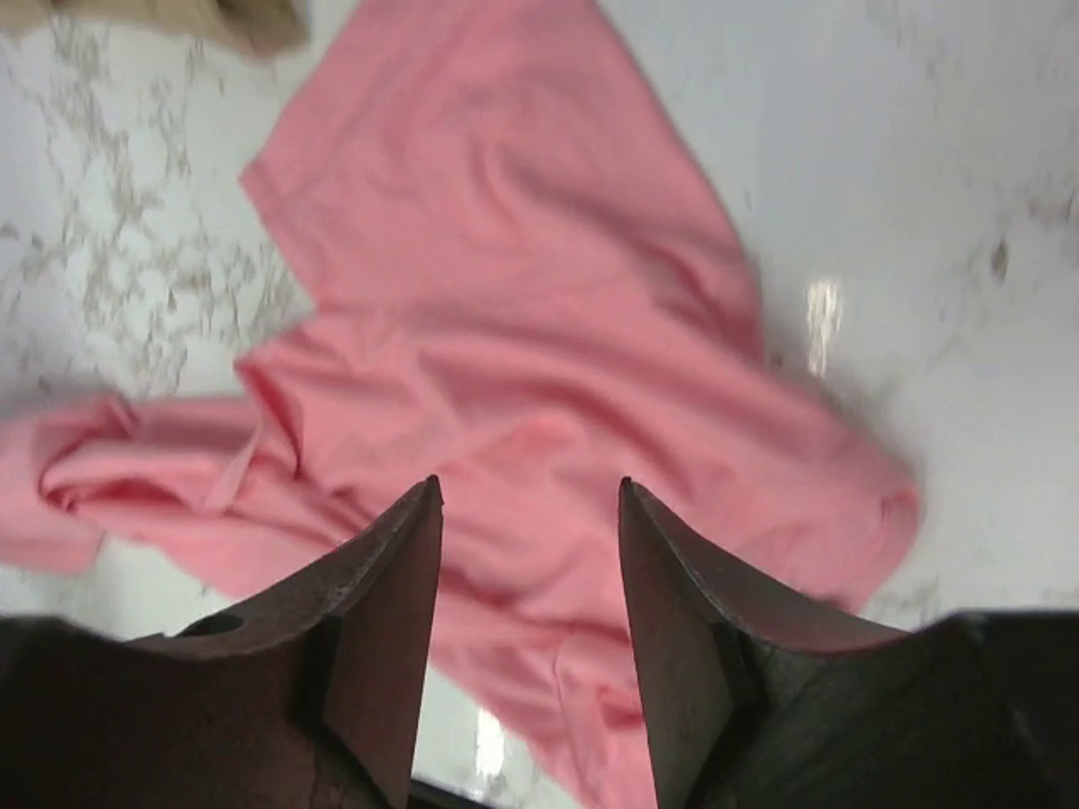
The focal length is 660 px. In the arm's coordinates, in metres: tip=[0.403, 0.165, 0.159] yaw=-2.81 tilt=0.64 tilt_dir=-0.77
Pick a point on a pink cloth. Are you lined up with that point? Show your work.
Pink cloth: at (533, 332)
Spot straight below the gripper: (633, 362)
Error right in the image ≈ -0.042 m
Error up in the image ≈ 0.009 m
Image right, in the arm's axes = (cos(yaw), sin(yaw)) = (cos(-2.81), sin(-2.81)) = (-0.946, -0.326)
Image up, in the arm's axes = (-sin(yaw), cos(yaw)) = (0.326, -0.946)
Move = error right × image right + error up × image up = -0.042 × (-0.946, -0.326) + 0.009 × (0.326, -0.946) = (0.043, 0.005) m
Target = tip + move = (0.403, 0.165) + (0.043, 0.005) = (0.446, 0.170) m
Distance to move = √(0.043² + 0.005²) = 0.043 m
Lined up (within 0.02 m)? 0.043 ≥ 0.02, so no
